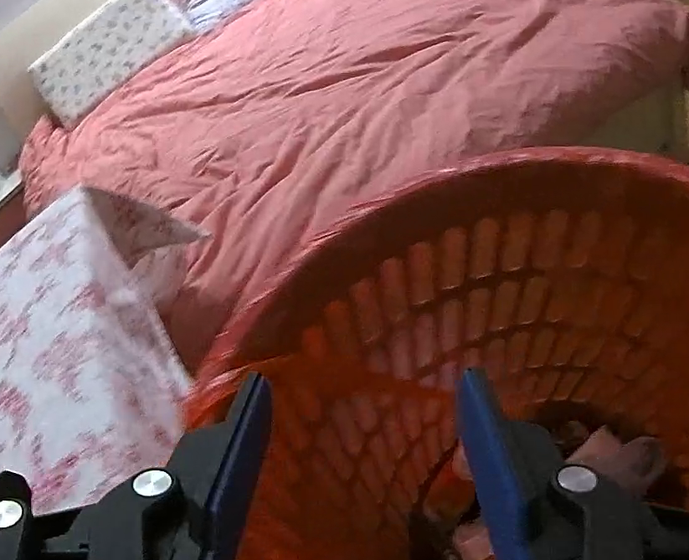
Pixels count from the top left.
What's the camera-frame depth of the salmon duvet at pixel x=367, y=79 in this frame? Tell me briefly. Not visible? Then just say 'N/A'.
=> 97.6 centimetres.
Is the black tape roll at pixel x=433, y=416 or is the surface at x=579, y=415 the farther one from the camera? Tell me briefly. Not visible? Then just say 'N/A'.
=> N/A
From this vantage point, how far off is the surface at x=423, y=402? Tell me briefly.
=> The depth is 32.9 centimetres.
